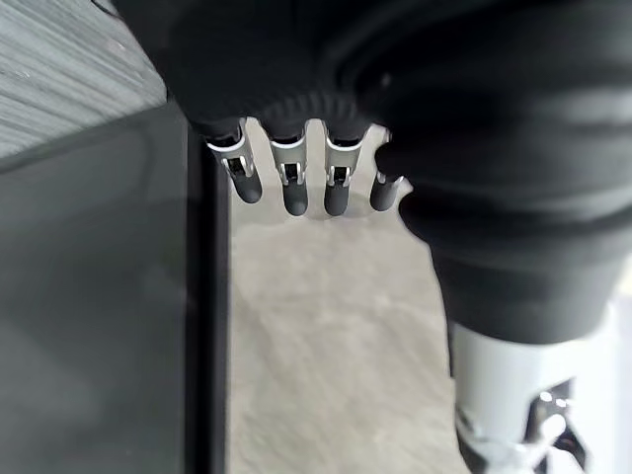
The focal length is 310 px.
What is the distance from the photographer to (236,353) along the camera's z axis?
238 mm

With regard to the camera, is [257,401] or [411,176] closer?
[411,176]

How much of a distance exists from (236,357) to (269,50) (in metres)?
0.221

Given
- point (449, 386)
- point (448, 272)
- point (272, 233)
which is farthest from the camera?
point (272, 233)

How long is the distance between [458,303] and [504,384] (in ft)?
0.096

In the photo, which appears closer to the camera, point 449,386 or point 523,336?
point 523,336

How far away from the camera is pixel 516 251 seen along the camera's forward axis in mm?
57

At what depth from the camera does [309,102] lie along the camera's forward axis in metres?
0.070

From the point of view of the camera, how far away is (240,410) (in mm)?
235

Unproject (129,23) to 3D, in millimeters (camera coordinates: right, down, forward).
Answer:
(-38, -46, 60)

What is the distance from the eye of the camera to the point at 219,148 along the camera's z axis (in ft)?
0.403

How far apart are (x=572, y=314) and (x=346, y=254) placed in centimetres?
14.6

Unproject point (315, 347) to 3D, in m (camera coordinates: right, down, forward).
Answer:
(-0.005, 0.062, 0.212)

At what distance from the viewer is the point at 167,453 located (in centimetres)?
26.2

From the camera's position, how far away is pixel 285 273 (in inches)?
8.72

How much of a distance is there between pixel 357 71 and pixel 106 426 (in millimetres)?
369

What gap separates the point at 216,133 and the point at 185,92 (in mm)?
33

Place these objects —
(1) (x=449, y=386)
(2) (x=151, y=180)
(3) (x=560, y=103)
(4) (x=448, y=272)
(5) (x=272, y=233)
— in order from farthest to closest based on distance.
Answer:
(2) (x=151, y=180)
(5) (x=272, y=233)
(1) (x=449, y=386)
(4) (x=448, y=272)
(3) (x=560, y=103)

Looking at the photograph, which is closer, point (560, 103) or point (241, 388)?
point (560, 103)

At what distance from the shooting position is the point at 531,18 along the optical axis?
0.128 feet

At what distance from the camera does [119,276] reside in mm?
287

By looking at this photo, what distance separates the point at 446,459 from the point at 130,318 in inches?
10.79

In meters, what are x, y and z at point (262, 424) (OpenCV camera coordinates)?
(-0.045, 0.123, 0.226)
